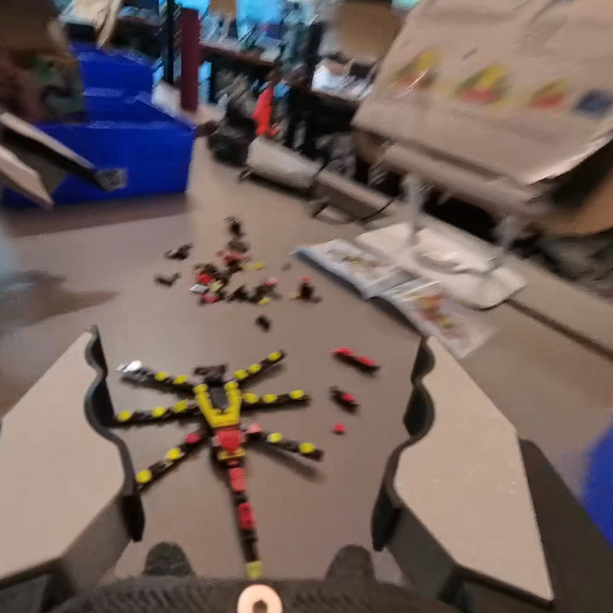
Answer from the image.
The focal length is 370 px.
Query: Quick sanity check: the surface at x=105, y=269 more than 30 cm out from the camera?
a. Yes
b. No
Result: a.
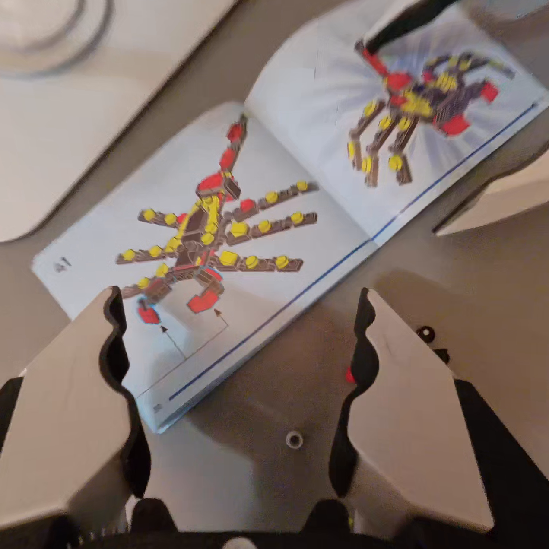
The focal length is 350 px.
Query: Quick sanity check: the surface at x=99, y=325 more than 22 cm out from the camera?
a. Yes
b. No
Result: b.
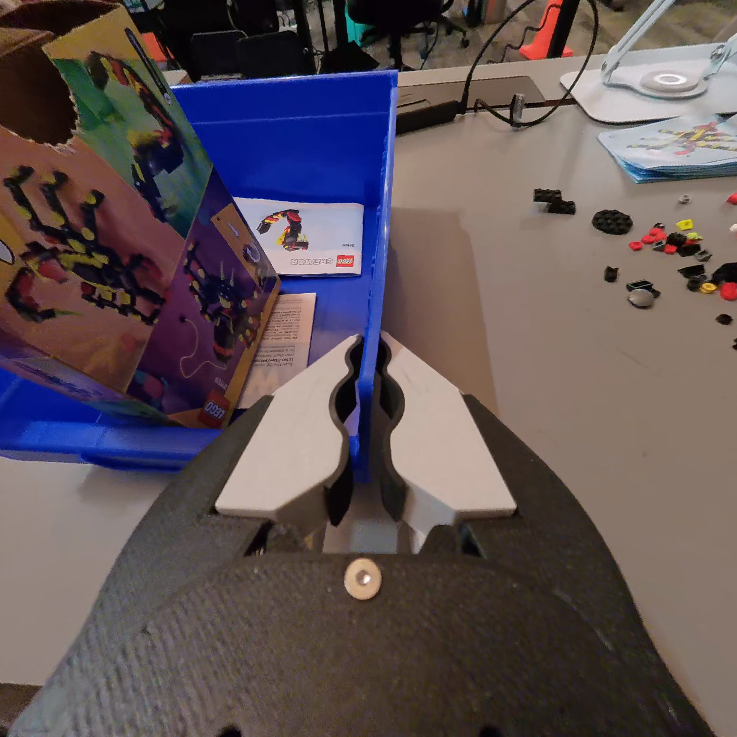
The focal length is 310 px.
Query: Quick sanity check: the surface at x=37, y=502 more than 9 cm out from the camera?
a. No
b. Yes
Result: b.
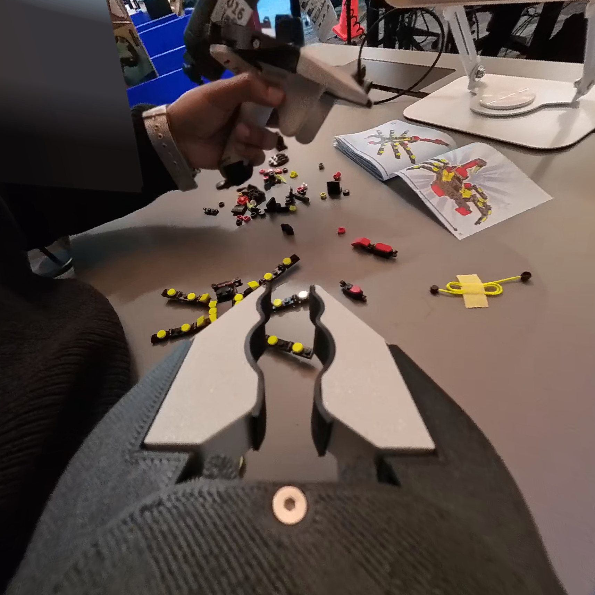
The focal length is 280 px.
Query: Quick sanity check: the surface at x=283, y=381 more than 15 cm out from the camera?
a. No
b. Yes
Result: b.
